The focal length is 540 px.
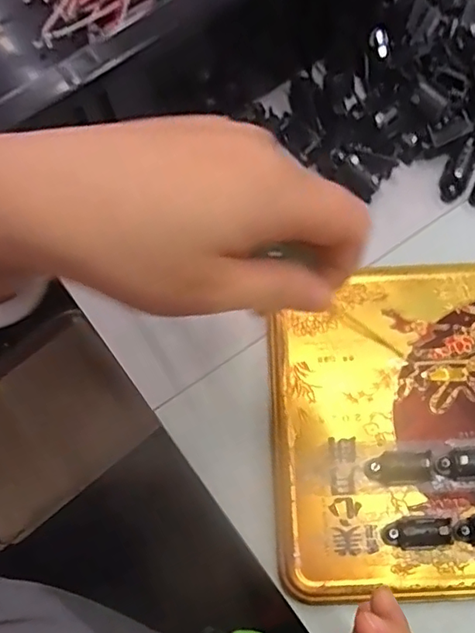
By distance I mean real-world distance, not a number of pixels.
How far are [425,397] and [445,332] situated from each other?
0.04 m

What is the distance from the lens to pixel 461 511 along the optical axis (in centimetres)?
26.5

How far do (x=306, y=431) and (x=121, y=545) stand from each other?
0.914 ft

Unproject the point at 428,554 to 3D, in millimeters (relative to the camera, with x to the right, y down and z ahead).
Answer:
(102, 127, 257)

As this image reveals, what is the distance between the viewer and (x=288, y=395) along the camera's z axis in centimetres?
30.7

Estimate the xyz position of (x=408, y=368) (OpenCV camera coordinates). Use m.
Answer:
(0.099, 0.034, 0.308)

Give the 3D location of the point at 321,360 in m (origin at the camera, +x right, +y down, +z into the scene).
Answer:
(0.049, 0.030, 0.316)

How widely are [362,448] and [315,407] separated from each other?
35 mm

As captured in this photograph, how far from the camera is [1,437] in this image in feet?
2.99

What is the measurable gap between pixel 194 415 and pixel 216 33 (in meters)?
0.20

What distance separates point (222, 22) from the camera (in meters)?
0.34

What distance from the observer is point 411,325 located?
32.0 cm

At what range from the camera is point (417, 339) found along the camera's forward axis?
31.6 centimetres

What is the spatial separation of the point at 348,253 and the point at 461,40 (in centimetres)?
25.5

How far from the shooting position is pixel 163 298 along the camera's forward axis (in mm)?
188

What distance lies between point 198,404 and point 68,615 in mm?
198

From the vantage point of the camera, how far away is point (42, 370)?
93.1 cm

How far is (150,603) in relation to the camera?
0.42 m
